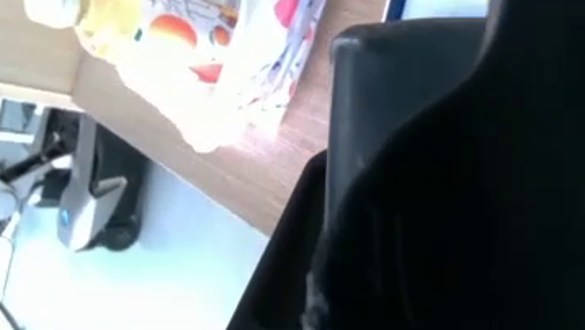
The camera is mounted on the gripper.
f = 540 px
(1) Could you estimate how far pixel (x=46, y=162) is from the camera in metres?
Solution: 2.11 meters
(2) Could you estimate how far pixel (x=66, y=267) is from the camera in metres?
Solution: 2.54 meters
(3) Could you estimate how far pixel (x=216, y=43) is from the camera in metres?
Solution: 0.47 meters
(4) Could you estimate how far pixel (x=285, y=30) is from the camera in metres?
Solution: 0.42 meters
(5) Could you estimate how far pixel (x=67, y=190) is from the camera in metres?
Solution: 2.06 meters
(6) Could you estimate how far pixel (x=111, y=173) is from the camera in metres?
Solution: 2.01 meters
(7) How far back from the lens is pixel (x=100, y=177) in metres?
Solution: 1.98 meters
